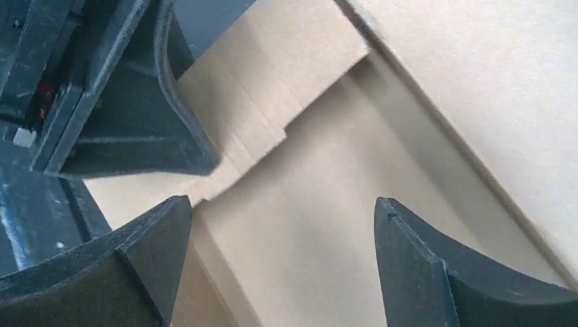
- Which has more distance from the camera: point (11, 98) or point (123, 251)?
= point (11, 98)
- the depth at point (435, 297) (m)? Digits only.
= 0.083
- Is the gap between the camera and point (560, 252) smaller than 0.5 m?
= Yes
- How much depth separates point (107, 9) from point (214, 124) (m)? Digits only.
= 0.076
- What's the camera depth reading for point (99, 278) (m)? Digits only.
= 0.084
